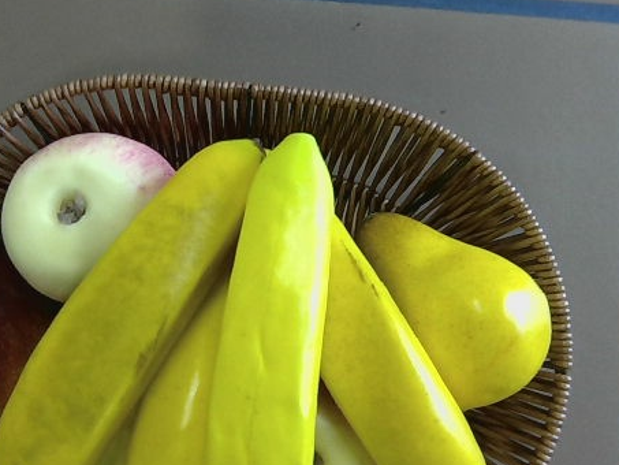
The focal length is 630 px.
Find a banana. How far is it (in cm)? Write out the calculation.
Position in the image: (104, 346)
Edge pixels: (69, 297), (163, 358)
Apparent span = √((163 - 69)² + (358 - 297)²) = 112 px
Real span ≈ 4.3 cm
Depth = focal length · real span / apparent span = 630 · 4.3 / 112 = 24.2 cm
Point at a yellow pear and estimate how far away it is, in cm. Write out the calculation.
Position in the image: (474, 309)
Edge pixels: (422, 223), (524, 386)
Apparent span = √((524 - 422)² + (386 - 223)²) = 192 px
Real span ≈ 7.8 cm
Depth = focal length · real span / apparent span = 630 · 7.8 / 192 = 25.6 cm
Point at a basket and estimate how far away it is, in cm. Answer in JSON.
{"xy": [392, 159], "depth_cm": 30.6}
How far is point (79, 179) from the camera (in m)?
0.262
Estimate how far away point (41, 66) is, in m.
0.347
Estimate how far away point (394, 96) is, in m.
0.334
